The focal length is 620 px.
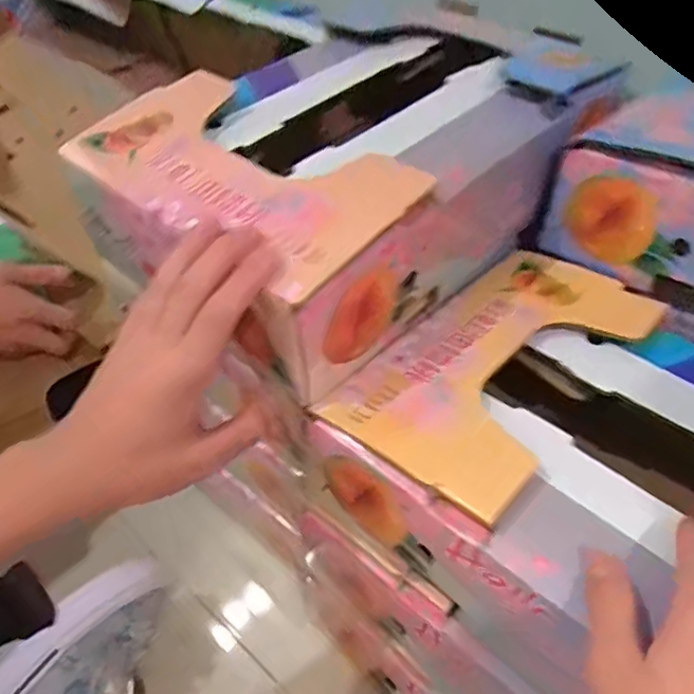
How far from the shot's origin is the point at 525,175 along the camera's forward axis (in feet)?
1.551

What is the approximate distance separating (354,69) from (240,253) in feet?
0.874

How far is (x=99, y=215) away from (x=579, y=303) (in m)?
0.363

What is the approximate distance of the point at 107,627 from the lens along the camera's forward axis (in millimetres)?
477

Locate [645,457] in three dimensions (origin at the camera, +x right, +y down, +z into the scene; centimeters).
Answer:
(20.9, 7.7, 43.1)

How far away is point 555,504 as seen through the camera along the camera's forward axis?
0.339 metres

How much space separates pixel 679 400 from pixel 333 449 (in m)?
0.238

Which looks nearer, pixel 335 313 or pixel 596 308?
pixel 335 313

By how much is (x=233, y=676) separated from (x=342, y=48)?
0.569 m

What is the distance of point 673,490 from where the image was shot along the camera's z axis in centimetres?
42.2

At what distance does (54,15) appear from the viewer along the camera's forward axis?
1.802 m

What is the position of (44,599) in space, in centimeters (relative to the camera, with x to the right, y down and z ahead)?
(-17.7, 14.8, 36.2)

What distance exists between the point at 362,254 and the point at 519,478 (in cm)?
15.2

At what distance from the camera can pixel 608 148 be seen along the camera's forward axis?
443mm

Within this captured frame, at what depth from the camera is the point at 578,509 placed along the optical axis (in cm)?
33.8

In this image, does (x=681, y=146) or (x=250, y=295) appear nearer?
(x=250, y=295)

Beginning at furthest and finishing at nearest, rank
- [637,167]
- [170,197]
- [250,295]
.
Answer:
[637,167]
[170,197]
[250,295]

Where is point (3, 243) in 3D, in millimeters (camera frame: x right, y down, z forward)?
(-344, -103, 618)

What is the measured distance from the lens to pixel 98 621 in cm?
47.5

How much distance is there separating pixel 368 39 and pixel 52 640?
56.1cm

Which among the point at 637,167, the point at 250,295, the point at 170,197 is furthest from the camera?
the point at 637,167

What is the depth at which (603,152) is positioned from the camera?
44.6 centimetres

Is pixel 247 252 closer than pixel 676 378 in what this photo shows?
Yes
